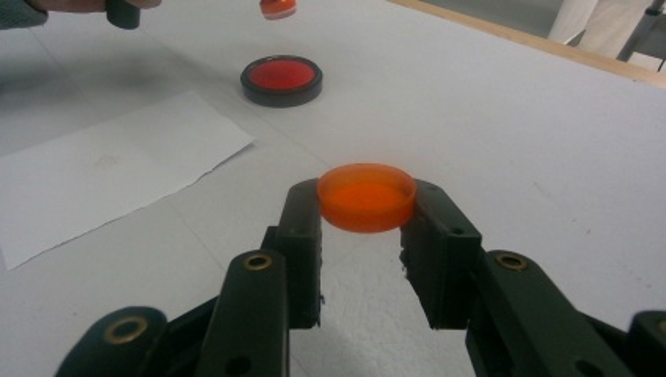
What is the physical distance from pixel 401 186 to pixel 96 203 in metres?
0.185

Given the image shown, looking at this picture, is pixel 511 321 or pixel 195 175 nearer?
pixel 511 321

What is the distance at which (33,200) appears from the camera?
19.8cm

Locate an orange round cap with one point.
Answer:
(366, 195)

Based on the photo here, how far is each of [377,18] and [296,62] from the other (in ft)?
0.574

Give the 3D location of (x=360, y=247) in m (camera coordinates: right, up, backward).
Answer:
(0.015, -0.031, -0.179)

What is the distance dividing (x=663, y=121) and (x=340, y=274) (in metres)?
0.292

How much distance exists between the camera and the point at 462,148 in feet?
0.788

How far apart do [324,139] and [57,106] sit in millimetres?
216

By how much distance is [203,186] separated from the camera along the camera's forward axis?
8.22 inches

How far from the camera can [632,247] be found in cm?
18.2

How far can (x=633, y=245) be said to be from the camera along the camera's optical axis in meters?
0.183

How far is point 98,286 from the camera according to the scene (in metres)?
0.160

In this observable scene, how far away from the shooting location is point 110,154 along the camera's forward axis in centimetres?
22.9

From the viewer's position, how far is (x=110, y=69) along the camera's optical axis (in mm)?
312

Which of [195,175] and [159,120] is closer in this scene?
[195,175]

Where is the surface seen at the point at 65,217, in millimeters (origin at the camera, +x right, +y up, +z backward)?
(-150, -17, -190)

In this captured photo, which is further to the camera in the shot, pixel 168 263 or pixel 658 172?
pixel 658 172
